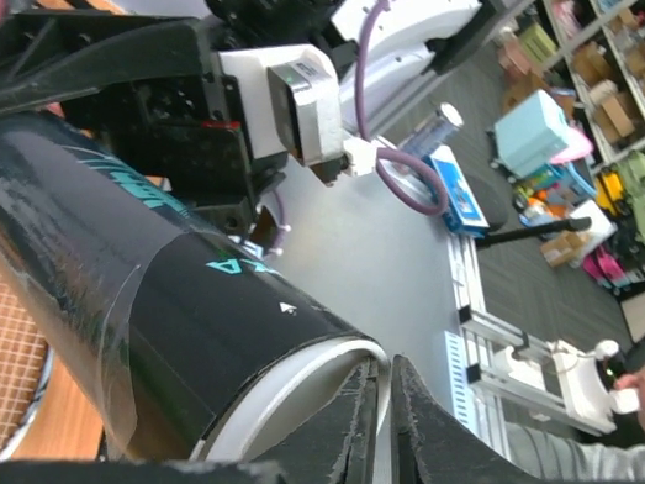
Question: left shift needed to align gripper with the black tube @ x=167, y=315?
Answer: Yep

